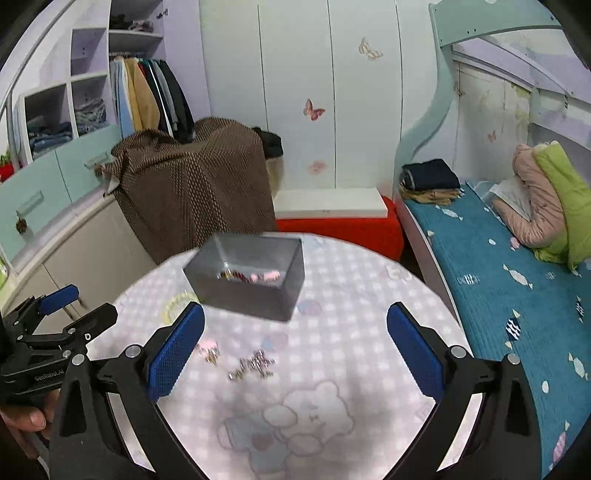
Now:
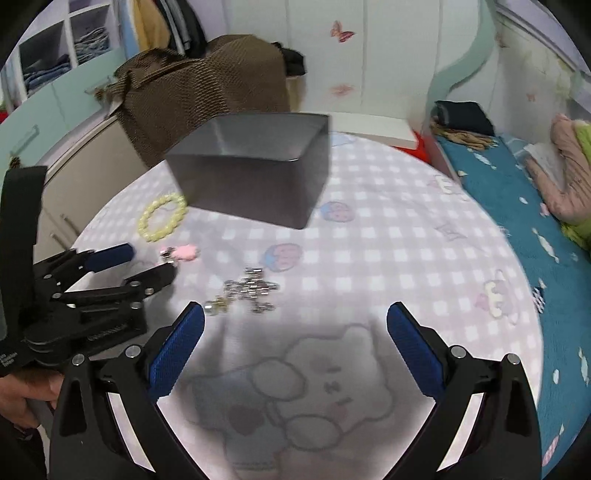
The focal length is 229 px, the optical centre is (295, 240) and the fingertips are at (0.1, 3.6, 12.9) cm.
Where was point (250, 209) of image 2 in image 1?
[249, 308]
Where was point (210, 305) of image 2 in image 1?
[232, 375]
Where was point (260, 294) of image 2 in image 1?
[263, 366]
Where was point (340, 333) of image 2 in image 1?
[316, 386]
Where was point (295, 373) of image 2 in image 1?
[290, 411]
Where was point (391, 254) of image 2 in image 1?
[348, 335]
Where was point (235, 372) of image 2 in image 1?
[253, 414]
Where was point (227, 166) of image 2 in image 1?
[231, 279]
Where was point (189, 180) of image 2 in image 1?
[202, 288]
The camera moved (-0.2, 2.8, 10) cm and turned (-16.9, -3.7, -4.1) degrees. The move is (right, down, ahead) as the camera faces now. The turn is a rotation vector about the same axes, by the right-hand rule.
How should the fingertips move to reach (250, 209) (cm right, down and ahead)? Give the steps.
In image 1: (249, 308)
Lens distortion: too large to triangulate
Estimated depth ~ 19.6 cm
Right of the camera ~ -3.9 cm
Down from the camera ~ -2.8 cm
From the fingertips = (right, down, depth) - fingertips = (-3.9, -2.8, 19.6) - (0.1, 3.6, 12.9) = (-4.0, -6.4, 6.7) cm
Between the fingers? no
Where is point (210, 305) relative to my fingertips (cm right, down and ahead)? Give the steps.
In image 1: (232, 375)
Lens distortion: too large to triangulate
Estimated depth ~ 15.7 cm
Right of the camera ~ -6.3 cm
Down from the camera ~ 4.8 cm
From the fingertips = (right, down, depth) - fingertips = (-6.3, 4.8, 15.7) - (0.1, 3.6, 12.9) = (-6.4, 1.2, 2.8) cm
Between the fingers? no
